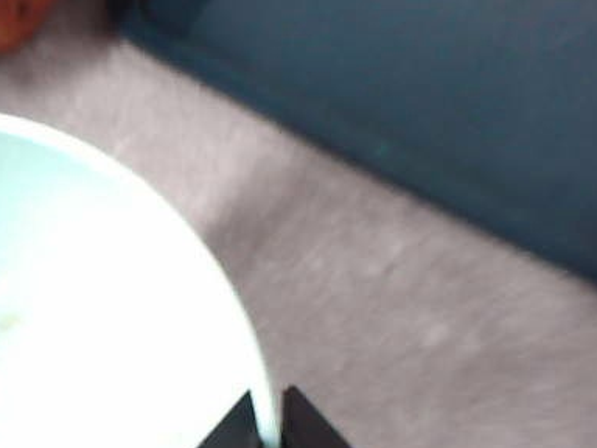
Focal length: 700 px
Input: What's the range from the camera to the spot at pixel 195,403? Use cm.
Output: 15.6cm
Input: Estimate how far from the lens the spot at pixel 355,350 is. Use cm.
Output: 22.7cm
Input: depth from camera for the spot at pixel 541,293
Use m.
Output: 0.223m
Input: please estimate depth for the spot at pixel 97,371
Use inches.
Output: 6.4in
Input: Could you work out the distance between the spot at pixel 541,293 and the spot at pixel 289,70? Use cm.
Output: 11.4cm
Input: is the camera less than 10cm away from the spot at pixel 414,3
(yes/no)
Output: no
